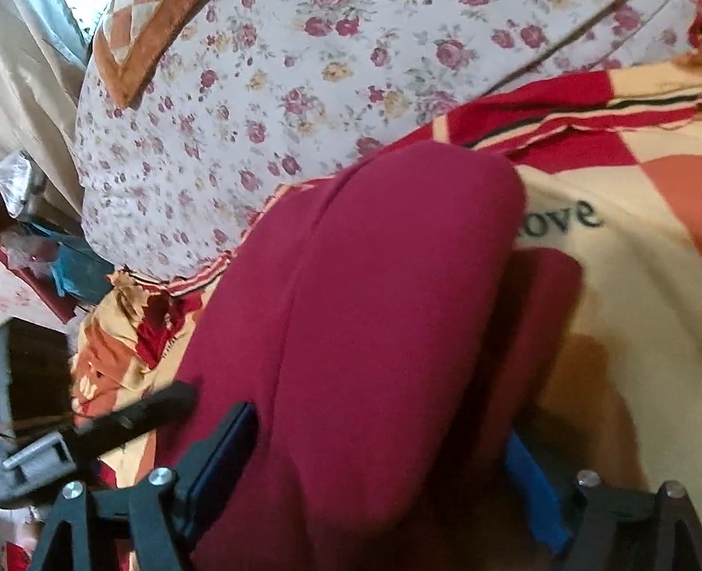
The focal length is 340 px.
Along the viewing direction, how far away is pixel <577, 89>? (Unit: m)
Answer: approximately 0.168 m
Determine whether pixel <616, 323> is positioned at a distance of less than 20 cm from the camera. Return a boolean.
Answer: true
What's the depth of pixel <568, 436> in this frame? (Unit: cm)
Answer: approximately 8.5 cm
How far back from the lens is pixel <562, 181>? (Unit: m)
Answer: approximately 0.152 m
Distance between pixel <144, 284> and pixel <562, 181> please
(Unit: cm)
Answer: approximately 72.1 cm
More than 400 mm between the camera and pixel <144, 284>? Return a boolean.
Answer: true
